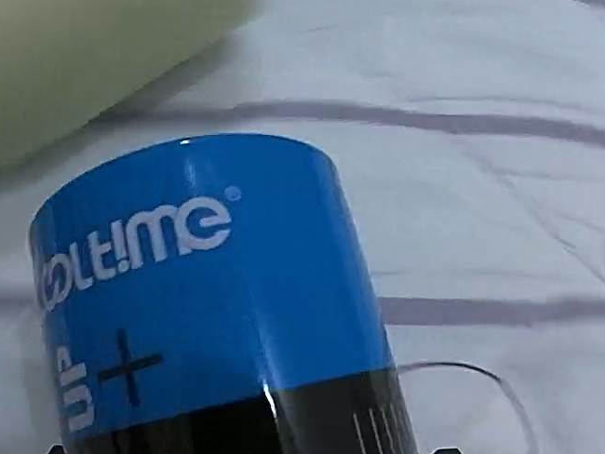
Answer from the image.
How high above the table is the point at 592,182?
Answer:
About 0.0 in
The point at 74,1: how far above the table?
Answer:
About 2.0 in
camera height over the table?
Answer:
About 5.7 in
